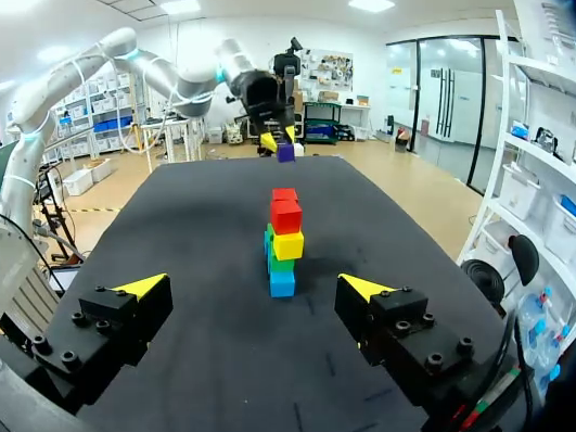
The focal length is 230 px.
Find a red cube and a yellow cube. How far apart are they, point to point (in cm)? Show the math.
Red cube: pixel (288, 215), depth: about 25.6 cm
Yellow cube: pixel (288, 245), depth: about 26.2 cm
Gap across the image: about 3.6 cm
Depth gap = 26.2 - 25.6 = 0.6 cm
Distance = sqrt(gap across the image^2 + depth gap^2) = sqrt(3.6^2 + 0.6^2) = 3.6 cm
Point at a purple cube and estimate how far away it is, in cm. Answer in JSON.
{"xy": [284, 153], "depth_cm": 42.6}
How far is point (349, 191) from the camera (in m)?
0.569
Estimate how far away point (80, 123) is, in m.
3.489
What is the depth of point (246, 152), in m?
3.501
